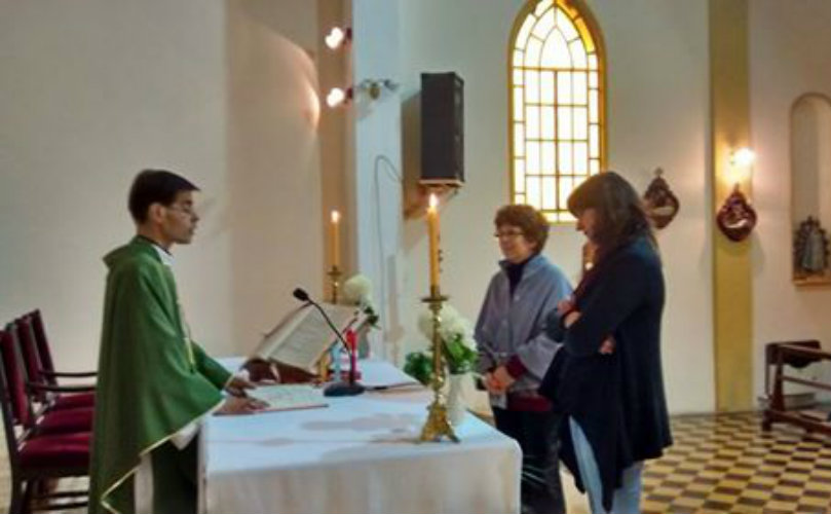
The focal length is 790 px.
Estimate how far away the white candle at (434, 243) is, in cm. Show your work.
Endpoints: (432, 191), (435, 294)
True size ≈ 25.4 cm
Size in the image = √((435 - 432)² + (294 - 191)²) = 103 px
Distance = focal length · true size / size in the image = 790 · 25.4 / 103 = 194.8 cm
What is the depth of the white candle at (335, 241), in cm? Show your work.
Endpoints: (335, 209), (335, 267)
True size ≈ 27.2 cm
Size in the image = 267 - 209 = 58 px
Distance = focal length · true size / size in the image = 790 · 27.2 / 58 = 370.5 cm
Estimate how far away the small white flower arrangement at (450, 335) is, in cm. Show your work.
Endpoints: (427, 308), (427, 384)
True size ≈ 21.1 cm
Size in the image = 384 - 308 = 76 px
Distance = focal length · true size / size in the image = 790 · 21.1 / 76 = 219.3 cm
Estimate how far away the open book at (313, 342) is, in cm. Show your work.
Endpoints: (250, 358), (364, 317)
True size ≈ 40.7 cm
Size in the image = √((364 - 250)² + (358 - 317)²) = 121 px
Distance = focal length · true size / size in the image = 790 · 40.7 / 121 = 265.7 cm
